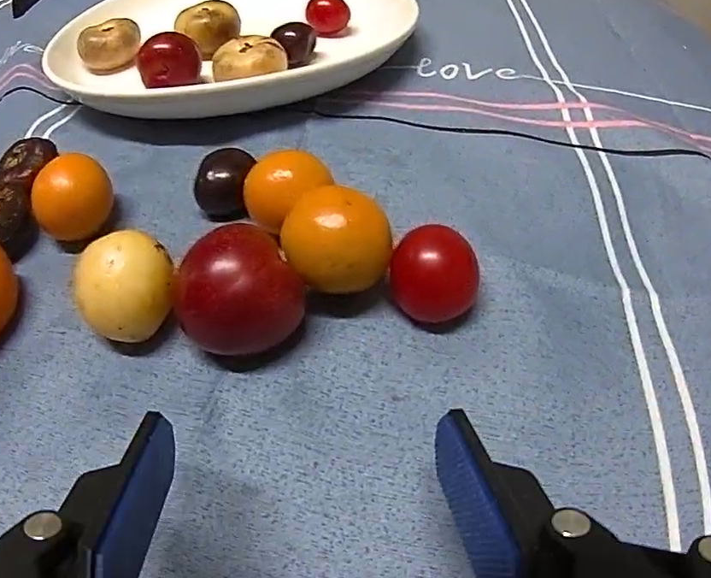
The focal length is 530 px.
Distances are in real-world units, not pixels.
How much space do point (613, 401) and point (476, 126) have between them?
16.2 cm

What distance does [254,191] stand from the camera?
19.7cm

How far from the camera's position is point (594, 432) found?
0.153 meters

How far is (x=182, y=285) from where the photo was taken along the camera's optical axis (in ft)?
0.508

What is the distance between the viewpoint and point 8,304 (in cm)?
16.9

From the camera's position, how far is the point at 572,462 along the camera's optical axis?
0.480 ft

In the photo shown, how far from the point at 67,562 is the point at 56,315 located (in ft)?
0.460

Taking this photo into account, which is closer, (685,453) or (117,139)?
(685,453)

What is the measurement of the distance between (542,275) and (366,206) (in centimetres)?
7.9

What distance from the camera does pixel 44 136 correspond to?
260mm

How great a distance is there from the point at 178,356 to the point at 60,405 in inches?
1.79

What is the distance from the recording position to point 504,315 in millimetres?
185

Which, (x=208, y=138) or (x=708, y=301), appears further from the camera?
(x=208, y=138)

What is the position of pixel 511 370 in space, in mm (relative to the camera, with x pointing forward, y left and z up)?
(169, -52, -27)

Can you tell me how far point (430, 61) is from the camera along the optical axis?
12.46 inches

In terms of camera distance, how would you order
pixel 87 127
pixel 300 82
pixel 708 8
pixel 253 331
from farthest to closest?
pixel 708 8, pixel 87 127, pixel 300 82, pixel 253 331

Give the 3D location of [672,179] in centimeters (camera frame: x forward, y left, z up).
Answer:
(23.5, -16.8, 5.7)

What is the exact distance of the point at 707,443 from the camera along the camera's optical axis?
0.145m

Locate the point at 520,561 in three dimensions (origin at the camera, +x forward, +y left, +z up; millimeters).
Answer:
(71, -26, -42)

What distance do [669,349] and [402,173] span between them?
139mm

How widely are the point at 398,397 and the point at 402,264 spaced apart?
0.142 ft

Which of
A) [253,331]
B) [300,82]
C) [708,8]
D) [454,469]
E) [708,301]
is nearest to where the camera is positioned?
[454,469]

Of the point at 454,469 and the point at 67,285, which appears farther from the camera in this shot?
the point at 67,285
